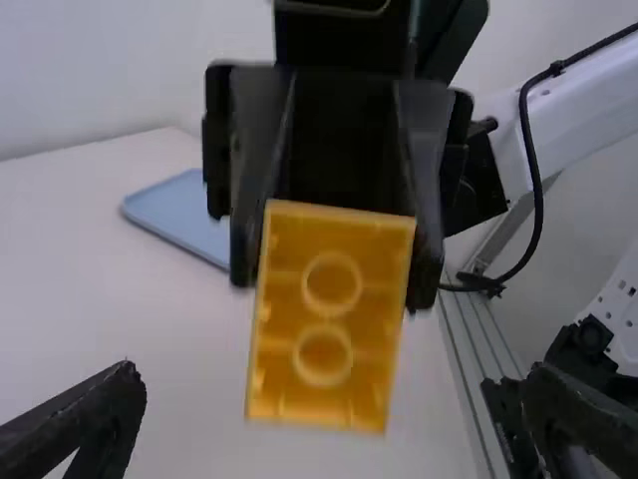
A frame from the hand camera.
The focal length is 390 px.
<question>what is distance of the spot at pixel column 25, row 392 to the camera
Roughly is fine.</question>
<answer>Roughly 27 cm</answer>
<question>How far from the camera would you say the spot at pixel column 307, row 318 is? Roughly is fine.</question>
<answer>Roughly 7 cm</answer>
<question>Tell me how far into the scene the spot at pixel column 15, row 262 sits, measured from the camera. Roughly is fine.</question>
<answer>Roughly 36 cm</answer>
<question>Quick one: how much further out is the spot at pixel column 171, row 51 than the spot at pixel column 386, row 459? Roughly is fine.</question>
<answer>Roughly 38 cm</answer>
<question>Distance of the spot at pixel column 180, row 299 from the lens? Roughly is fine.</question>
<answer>Roughly 43 cm</answer>
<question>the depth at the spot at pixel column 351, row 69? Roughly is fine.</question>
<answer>Roughly 15 cm</answer>
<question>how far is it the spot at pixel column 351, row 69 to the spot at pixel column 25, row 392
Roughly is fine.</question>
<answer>Roughly 31 cm</answer>
